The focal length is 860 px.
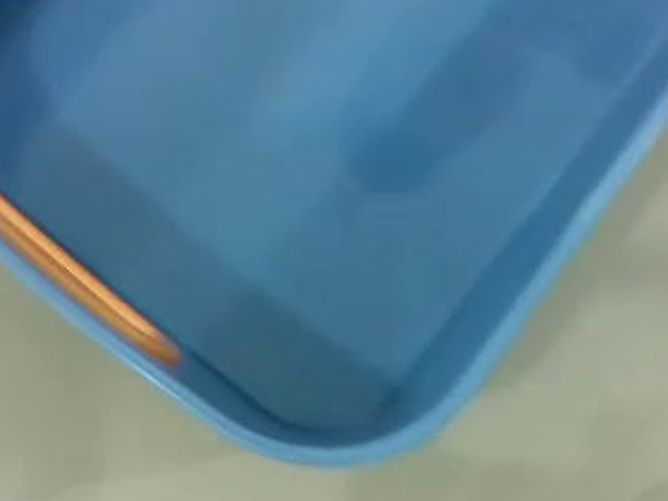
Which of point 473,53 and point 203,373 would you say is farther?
point 473,53

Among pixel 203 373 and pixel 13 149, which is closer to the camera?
pixel 203 373

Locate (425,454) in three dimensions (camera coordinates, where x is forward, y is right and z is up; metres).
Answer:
(0.272, 0.029, -0.065)

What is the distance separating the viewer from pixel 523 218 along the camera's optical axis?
0.934 feet

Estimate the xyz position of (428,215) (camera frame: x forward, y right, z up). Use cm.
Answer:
(28.5, 3.1, 1.2)

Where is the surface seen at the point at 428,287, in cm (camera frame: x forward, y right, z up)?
(27.9, 3.0, -1.2)

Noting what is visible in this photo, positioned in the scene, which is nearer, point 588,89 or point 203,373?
point 203,373

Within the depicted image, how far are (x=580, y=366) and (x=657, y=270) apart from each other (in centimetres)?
4.5

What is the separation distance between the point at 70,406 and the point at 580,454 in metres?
0.17

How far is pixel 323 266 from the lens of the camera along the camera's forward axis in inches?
11.03

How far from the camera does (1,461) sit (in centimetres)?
26.6

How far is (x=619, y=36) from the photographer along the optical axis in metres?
0.30

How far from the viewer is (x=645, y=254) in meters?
0.29

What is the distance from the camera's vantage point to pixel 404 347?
27.4 cm

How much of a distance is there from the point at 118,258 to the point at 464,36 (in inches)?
5.60

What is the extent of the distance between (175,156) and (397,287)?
0.09 metres

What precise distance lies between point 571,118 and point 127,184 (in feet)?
0.51

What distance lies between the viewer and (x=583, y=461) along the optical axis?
273mm

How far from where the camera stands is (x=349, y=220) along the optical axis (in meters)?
0.28

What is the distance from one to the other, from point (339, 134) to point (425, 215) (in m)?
0.04

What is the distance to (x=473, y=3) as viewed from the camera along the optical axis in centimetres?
30.4
